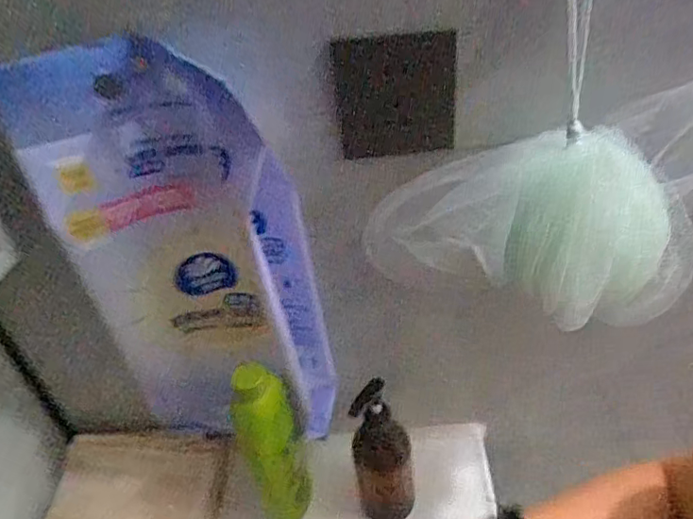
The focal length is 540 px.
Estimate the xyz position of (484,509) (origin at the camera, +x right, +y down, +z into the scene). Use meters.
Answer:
(0.153, 0.277, 0.579)

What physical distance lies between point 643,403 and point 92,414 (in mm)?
622

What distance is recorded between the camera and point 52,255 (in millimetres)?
438

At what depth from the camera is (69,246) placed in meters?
0.43

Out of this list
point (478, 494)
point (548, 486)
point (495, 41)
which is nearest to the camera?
point (495, 41)

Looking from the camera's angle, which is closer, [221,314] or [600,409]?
[221,314]

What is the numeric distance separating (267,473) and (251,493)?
0.099 feet

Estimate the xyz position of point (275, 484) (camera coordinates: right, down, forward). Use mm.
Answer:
(-75, 238, 559)

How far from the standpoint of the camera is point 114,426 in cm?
60.0

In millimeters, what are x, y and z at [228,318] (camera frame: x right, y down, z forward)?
(-114, 57, 520)

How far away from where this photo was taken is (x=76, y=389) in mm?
567

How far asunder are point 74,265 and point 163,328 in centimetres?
10.4

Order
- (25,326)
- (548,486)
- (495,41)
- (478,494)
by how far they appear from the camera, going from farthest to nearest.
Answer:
(548,486) → (478,494) → (25,326) → (495,41)

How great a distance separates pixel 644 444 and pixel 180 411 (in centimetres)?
54.4

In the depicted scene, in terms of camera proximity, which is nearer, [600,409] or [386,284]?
[386,284]

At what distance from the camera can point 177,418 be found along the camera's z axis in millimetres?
586

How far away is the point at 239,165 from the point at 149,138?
0.07 m

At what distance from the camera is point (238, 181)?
1.375ft

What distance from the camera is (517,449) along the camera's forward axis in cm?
64.6

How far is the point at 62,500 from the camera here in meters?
0.55

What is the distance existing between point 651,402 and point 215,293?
506mm

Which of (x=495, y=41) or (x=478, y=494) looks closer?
(x=495, y=41)

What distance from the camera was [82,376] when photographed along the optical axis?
550 millimetres
